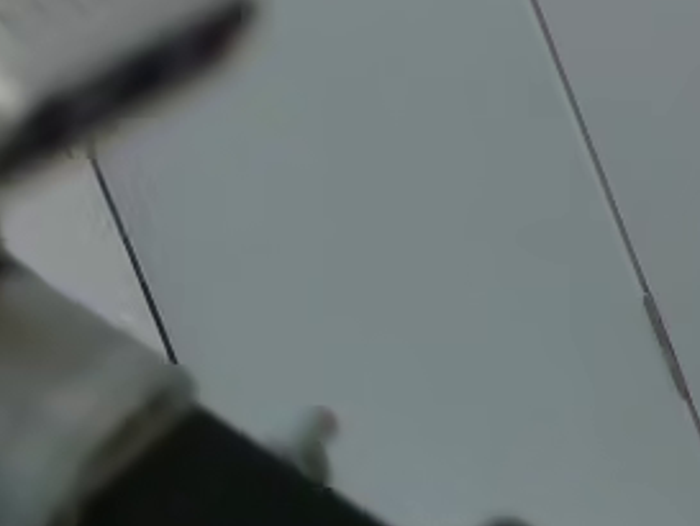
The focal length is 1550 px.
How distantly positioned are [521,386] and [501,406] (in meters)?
0.021

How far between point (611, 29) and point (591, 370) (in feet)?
0.509

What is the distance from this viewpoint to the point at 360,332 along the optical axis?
32.12 inches

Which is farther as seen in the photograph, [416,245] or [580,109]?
[416,245]

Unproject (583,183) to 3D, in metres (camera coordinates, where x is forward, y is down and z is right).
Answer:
(0.662, -0.034, 0.100)

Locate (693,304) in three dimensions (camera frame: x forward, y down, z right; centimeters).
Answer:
(63.1, 1.7, 14.2)

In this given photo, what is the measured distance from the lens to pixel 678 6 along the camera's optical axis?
0.598 m

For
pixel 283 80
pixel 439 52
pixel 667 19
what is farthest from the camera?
pixel 283 80

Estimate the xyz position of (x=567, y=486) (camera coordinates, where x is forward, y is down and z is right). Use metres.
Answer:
(0.723, 0.105, 0.103)

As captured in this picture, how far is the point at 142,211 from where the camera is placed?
95.5 cm

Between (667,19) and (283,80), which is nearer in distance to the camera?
(667,19)

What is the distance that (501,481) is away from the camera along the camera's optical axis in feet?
2.491

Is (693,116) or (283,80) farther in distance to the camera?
(283,80)

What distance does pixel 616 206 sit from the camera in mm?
651

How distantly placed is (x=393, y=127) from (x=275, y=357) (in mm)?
192

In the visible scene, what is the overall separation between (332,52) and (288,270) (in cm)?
13.5

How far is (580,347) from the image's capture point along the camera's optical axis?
0.690 meters

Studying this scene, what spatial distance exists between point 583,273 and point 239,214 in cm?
25.7

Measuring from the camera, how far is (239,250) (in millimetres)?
884

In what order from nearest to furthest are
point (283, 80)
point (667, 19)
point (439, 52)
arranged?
point (667, 19) → point (439, 52) → point (283, 80)

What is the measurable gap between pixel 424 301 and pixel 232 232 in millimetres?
159

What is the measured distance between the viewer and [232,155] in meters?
0.863

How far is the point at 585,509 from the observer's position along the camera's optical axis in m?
0.717
